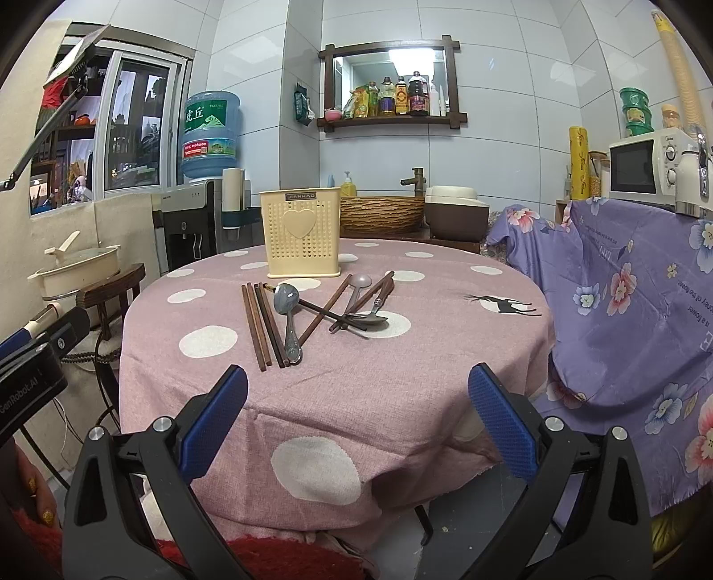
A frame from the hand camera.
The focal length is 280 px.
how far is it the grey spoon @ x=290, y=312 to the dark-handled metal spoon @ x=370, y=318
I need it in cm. 9.8
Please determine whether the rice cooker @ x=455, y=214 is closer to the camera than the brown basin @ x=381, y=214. Yes
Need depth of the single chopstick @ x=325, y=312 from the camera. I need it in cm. 30.7
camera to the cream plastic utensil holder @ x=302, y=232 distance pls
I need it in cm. 45.8
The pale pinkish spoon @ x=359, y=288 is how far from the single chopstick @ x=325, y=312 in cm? 11.1
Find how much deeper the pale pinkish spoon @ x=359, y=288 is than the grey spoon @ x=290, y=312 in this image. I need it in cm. 8.6
